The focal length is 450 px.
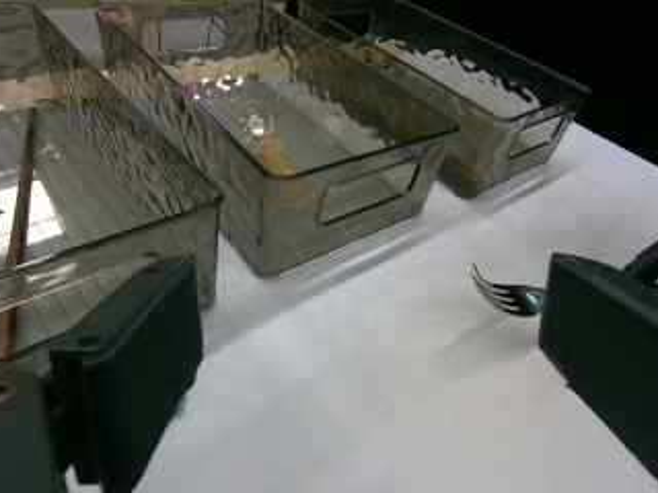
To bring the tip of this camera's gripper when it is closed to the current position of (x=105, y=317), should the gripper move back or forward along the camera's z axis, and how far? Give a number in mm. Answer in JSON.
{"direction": "back", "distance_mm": 43}

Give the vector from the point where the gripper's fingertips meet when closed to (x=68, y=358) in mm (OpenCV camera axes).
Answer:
(-47, 8, -52)

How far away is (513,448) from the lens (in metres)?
0.22

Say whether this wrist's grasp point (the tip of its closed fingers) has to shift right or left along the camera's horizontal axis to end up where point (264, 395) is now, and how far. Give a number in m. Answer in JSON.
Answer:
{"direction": "left", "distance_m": 0.043}

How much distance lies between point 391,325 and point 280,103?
27.0 cm

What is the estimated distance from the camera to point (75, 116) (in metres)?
0.34

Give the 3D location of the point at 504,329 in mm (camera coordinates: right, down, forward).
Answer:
(110, 52, 277)

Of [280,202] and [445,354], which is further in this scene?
[445,354]

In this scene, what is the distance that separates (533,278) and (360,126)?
0.18 metres

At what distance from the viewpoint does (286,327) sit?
9.85 inches

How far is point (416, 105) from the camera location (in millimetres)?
321

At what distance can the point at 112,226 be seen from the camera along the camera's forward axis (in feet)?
0.92

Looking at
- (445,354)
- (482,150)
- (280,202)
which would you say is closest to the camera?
(280,202)

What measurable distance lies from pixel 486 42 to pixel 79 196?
41.7 centimetres

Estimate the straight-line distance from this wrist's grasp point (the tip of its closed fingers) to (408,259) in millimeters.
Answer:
200

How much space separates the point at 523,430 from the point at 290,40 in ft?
1.19

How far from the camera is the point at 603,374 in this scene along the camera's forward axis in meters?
0.08

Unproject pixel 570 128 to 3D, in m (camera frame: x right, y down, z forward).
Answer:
(0.289, -0.141, 0.525)

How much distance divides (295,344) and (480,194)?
0.23 meters

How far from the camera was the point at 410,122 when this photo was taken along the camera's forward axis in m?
0.33

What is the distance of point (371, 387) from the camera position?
232mm

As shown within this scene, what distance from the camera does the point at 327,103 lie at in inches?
15.64

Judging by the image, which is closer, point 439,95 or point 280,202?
point 280,202

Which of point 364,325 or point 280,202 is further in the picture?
point 364,325

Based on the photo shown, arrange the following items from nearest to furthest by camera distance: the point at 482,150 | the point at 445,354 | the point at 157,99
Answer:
the point at 445,354
the point at 157,99
the point at 482,150

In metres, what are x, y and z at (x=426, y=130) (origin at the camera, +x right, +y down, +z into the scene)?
(0.071, -0.084, 0.320)

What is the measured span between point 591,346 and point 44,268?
0.17 meters
